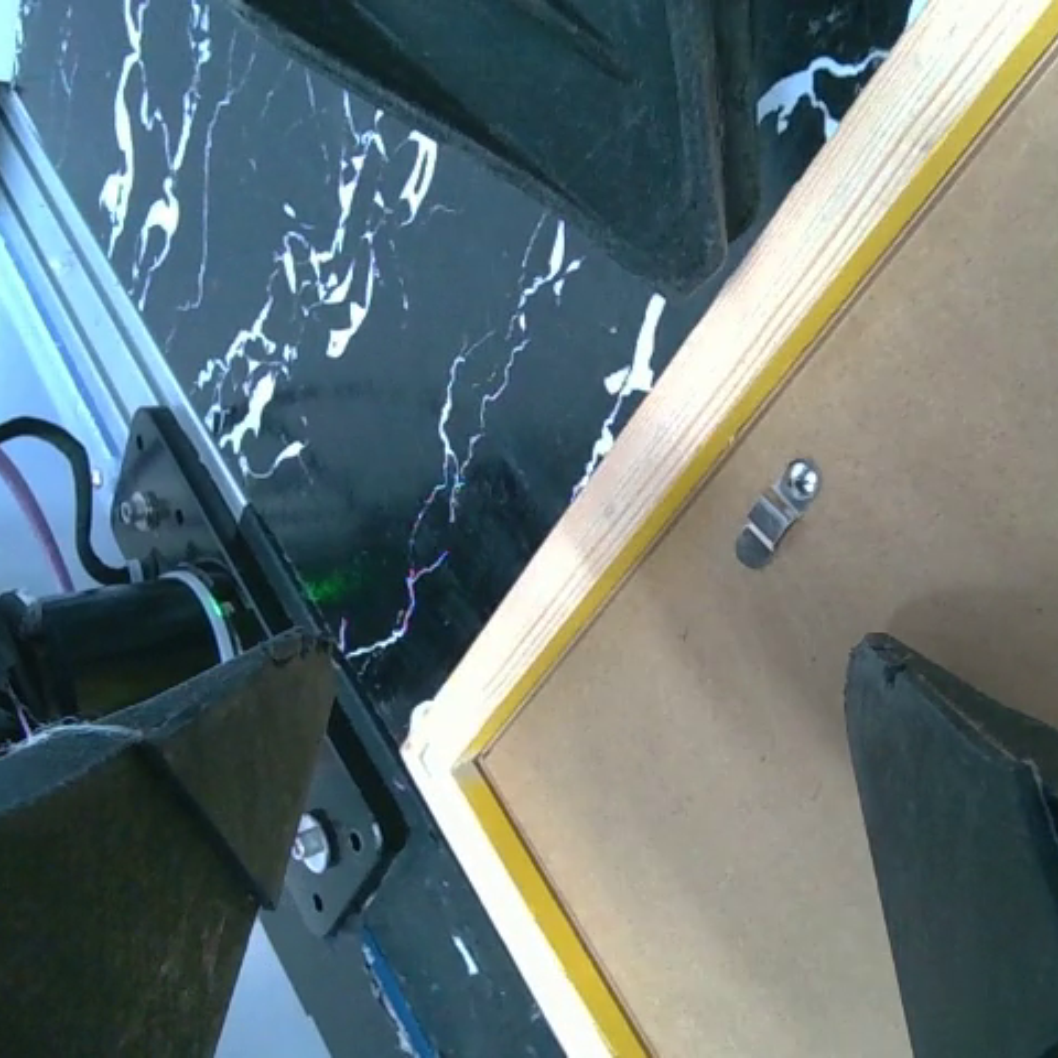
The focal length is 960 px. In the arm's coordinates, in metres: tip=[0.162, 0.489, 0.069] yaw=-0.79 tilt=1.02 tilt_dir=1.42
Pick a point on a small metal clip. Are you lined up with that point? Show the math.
Small metal clip: pixel (781, 505)
Spot straight below the gripper: (727, 616)
Gap right in the image ≈ 0.013 m
Gap up in the image ≈ 0.021 m
Image right, in the arm's axes = (cos(yaw), sin(yaw)) = (cos(-0.79), sin(-0.79)) = (0.704, -0.710)
Image up, in the arm's axes = (-sin(yaw), cos(yaw)) = (0.710, 0.704)
Move = gap right × image right + gap up × image up = 0.013 × (0.704, -0.710) + 0.021 × (0.710, 0.704) = (0.024, 0.006) m
New position = tip + move = (0.162, 0.489) + (0.024, 0.006) = (0.186, 0.495) m
Distance to move = √(0.024² + 0.006²) = 0.025 m
Lined up (within 0.02 m)? 0.025 ≥ 0.02, so no
